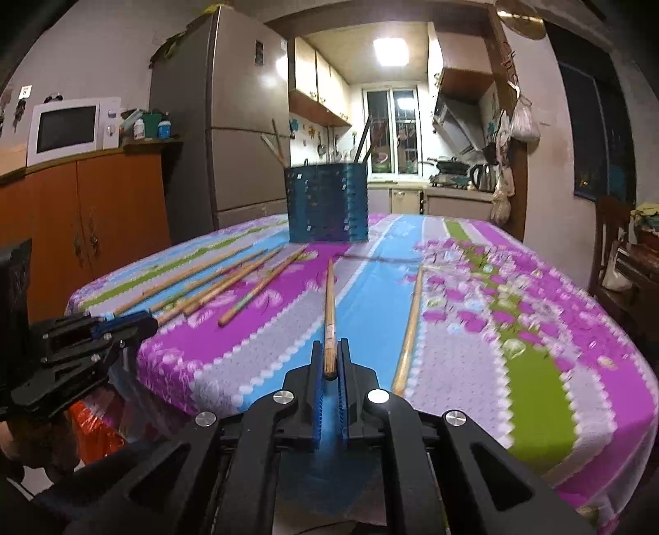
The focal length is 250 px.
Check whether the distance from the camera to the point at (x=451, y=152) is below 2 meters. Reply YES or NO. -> NO
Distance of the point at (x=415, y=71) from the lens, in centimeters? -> around 218 centimeters
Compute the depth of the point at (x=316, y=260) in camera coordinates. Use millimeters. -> around 344 millimeters
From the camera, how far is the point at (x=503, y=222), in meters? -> around 1.16 meters
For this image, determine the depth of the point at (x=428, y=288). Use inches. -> around 9 inches
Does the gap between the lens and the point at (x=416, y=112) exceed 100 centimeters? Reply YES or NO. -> YES
